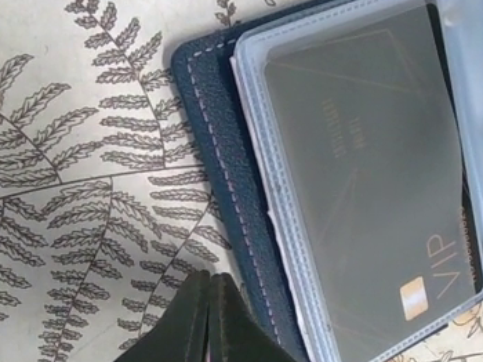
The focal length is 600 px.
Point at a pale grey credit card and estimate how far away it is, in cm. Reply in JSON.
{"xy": [360, 96], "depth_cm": 14.7}
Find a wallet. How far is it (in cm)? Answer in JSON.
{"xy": [421, 112], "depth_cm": 15.5}
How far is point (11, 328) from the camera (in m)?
0.135
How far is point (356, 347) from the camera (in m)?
0.158
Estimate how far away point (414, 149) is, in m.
0.156
